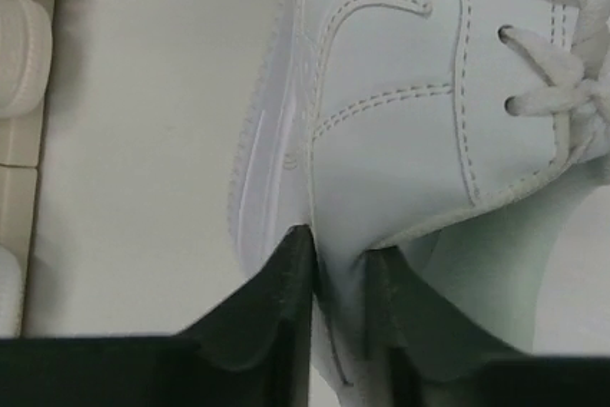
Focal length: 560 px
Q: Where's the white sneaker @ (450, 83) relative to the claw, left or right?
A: Hmm, right.
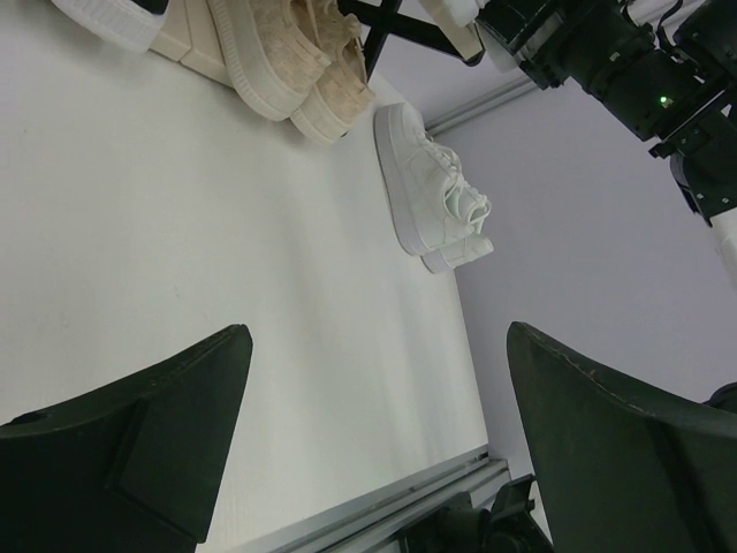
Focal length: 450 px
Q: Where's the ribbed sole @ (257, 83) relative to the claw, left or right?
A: Hmm, left.
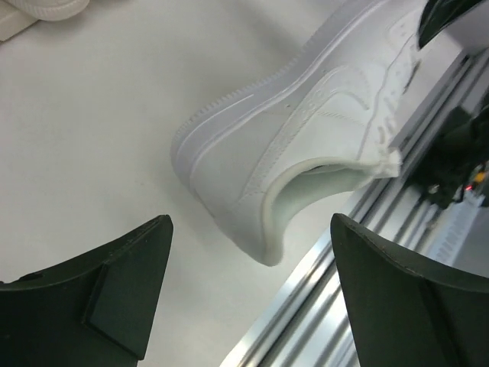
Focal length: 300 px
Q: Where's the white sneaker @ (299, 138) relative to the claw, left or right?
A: Hmm, right.
